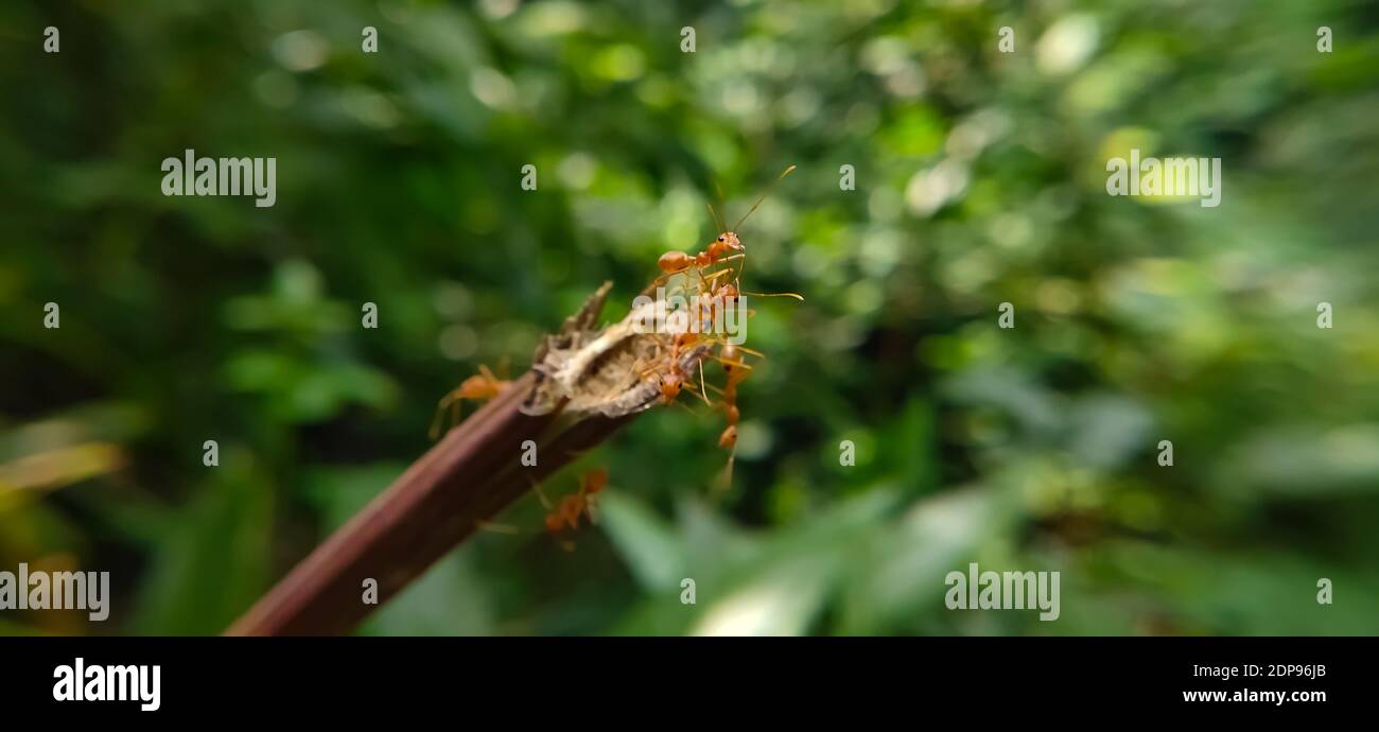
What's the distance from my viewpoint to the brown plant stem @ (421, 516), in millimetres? 85 millimetres
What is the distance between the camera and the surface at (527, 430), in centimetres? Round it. 8 centimetres
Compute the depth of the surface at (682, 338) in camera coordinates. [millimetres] 95 millimetres
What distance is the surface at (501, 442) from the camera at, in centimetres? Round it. 8 centimetres
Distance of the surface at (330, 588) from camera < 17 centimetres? Yes
